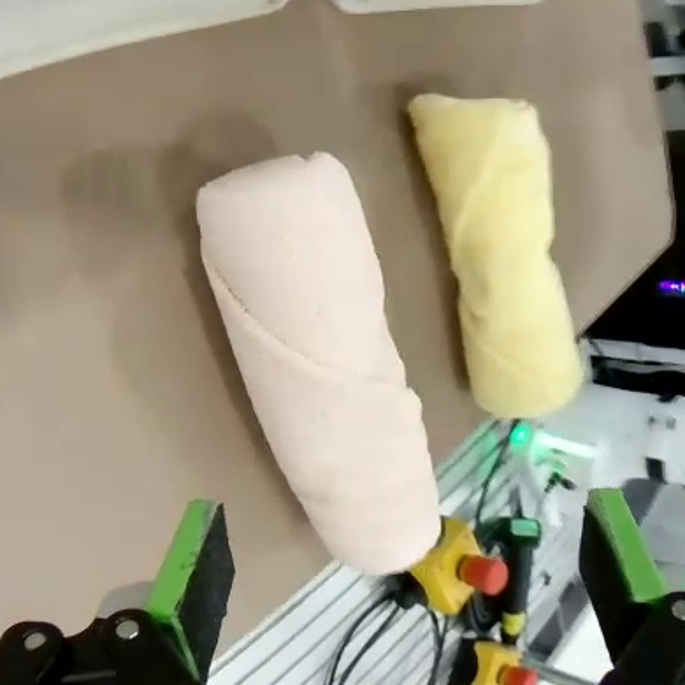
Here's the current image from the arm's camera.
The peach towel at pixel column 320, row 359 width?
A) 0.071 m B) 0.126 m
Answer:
A)
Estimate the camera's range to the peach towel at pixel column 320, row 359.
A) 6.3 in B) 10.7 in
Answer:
B)
